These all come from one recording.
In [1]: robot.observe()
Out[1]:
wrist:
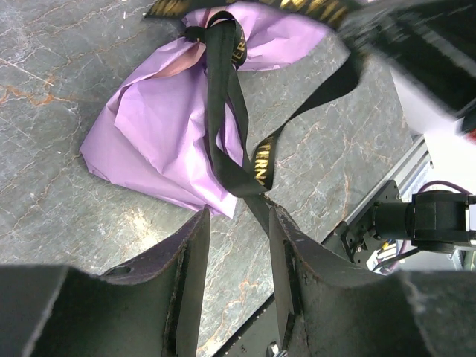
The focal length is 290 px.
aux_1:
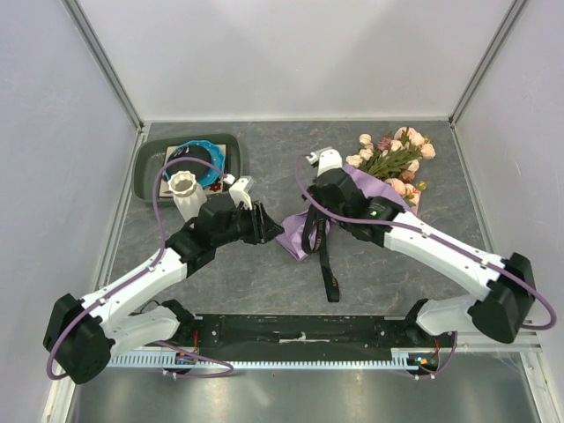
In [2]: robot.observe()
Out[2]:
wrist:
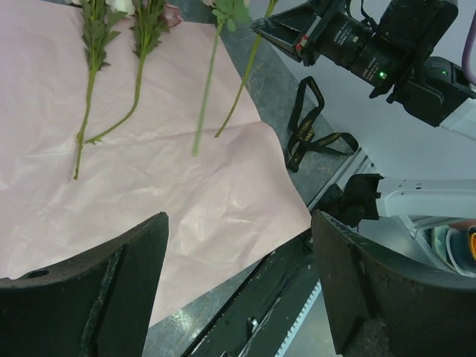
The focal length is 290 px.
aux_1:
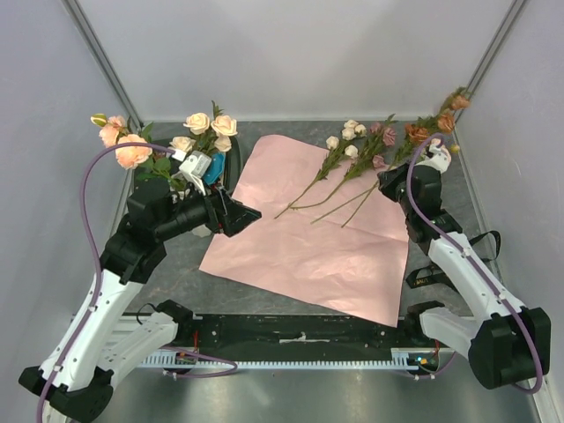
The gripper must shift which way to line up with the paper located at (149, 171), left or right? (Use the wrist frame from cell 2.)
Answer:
left
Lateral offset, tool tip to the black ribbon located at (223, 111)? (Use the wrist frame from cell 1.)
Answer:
left by 1.5 cm
